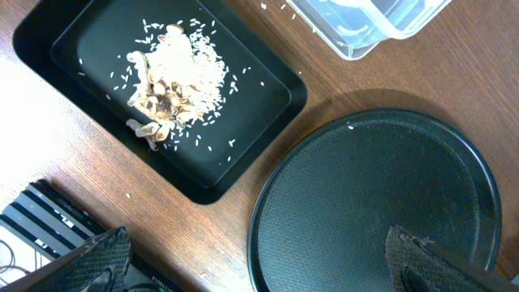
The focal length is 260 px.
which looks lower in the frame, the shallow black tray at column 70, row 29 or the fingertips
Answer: the fingertips
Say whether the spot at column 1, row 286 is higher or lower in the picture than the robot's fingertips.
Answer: lower
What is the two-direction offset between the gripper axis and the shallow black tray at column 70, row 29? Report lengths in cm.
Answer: left by 22.0 centimeters / up by 6.1 centimeters
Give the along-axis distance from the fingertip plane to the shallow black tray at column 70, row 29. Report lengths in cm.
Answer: 26.0 centimeters
